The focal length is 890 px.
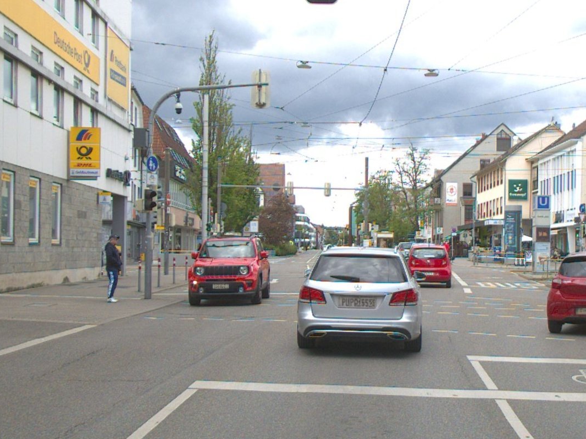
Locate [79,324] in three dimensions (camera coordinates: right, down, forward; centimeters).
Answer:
(-403, 191, 1722)

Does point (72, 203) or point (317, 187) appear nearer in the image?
point (72, 203)

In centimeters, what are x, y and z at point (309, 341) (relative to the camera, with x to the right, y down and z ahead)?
(23, 157, 1200)

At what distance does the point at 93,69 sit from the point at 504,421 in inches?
1141

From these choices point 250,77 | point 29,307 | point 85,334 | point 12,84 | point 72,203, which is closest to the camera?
point 85,334

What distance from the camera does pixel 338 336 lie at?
39.0ft

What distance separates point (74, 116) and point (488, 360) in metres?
23.1

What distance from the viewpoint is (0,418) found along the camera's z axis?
7747 mm

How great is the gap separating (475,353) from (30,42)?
756 inches

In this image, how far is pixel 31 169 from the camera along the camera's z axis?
2744cm

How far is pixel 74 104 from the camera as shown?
32.1 meters

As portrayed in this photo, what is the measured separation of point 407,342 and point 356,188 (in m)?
57.2

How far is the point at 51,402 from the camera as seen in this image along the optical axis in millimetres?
8625

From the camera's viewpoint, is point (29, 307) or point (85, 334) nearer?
point (85, 334)

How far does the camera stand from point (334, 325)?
1176 cm

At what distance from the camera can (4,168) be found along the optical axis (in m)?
25.2

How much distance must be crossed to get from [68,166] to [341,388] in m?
23.4

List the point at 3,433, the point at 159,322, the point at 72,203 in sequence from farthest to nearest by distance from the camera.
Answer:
the point at 72,203 → the point at 159,322 → the point at 3,433

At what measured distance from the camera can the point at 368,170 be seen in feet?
226

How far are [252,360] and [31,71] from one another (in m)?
18.3

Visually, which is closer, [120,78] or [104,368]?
[104,368]

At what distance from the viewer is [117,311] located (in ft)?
66.2

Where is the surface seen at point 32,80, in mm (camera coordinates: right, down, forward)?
(-7771, -3969, 27597)
